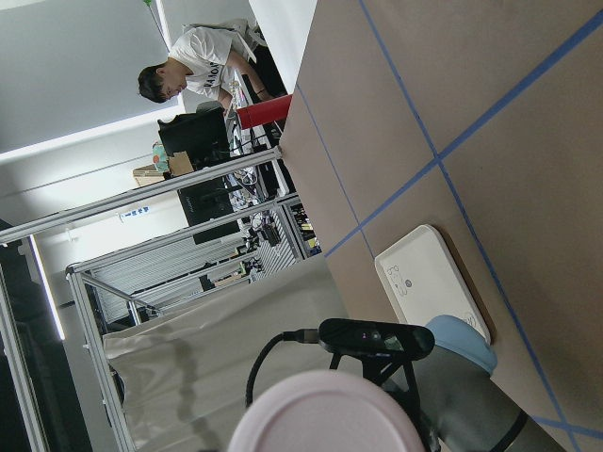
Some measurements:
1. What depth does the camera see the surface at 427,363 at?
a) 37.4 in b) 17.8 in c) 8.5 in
b
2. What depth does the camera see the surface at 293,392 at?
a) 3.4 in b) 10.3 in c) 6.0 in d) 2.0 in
b
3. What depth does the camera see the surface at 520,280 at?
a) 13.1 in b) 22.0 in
b
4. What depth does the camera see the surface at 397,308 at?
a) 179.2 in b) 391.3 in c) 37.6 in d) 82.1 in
c
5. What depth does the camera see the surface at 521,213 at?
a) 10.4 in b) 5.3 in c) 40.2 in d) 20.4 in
d
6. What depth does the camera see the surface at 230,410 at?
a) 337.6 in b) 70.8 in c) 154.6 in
b
